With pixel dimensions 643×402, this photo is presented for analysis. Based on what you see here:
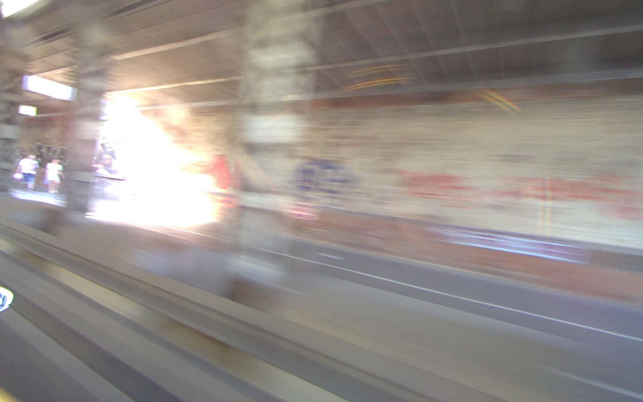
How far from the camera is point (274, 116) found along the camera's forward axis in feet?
10.6

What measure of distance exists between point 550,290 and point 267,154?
6.63 metres

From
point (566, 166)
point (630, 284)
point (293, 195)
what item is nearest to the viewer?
point (630, 284)

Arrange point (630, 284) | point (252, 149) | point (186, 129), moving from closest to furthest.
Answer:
point (252, 149) < point (630, 284) < point (186, 129)

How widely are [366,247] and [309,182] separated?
2.67 meters

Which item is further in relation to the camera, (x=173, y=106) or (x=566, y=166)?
(x=173, y=106)

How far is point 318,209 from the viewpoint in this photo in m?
9.80

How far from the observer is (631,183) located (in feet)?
20.8

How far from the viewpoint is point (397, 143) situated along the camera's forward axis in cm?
874

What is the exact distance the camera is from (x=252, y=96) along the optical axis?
293cm

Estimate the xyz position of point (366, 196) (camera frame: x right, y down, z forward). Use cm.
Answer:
(120, -36, 917)

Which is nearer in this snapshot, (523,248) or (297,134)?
(523,248)

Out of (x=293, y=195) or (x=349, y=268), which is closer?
(x=349, y=268)

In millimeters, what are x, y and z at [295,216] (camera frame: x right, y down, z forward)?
(-848, 208, 10206)

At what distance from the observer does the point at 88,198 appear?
199 inches

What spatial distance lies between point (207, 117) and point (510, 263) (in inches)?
438

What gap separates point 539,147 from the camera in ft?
23.4

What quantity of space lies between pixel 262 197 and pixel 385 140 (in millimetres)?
6490

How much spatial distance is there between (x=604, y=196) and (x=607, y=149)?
0.89m

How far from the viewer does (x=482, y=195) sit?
7655mm

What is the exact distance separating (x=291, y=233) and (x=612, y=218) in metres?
7.70

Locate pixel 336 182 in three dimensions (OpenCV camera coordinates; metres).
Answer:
(0.41, -0.78, 9.68)

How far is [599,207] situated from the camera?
259 inches
